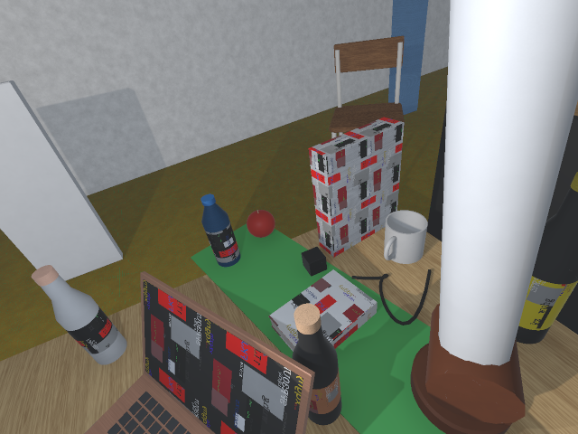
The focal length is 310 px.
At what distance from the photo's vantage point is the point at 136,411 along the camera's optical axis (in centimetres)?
50.6

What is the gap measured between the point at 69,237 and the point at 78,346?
128.5 centimetres

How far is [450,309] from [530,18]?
10.90 inches

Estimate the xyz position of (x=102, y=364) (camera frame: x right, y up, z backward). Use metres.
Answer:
(-0.365, -0.289, -0.599)

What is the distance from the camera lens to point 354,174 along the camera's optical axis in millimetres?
653

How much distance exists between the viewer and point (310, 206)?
6.671 ft

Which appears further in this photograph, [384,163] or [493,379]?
[384,163]

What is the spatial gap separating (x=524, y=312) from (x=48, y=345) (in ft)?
2.993

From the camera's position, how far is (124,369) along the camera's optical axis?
585 millimetres

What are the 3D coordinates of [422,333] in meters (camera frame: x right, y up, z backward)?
(0.242, -0.210, -0.555)

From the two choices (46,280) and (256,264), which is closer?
(46,280)

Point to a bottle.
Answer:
(219, 232)

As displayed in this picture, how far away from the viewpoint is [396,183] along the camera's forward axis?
0.749 meters

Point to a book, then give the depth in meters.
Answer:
(334, 308), 0.584 meters

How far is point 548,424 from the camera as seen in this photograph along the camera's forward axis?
42.5 centimetres

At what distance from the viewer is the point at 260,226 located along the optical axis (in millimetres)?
796

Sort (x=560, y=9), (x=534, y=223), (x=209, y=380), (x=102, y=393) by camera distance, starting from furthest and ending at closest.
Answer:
(x=102, y=393)
(x=209, y=380)
(x=534, y=223)
(x=560, y=9)

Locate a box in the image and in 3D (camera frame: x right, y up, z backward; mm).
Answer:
[356, 183], at (147, 74, -668)

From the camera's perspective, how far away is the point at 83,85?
7.570 ft

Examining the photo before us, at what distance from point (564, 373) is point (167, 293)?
24.58 inches
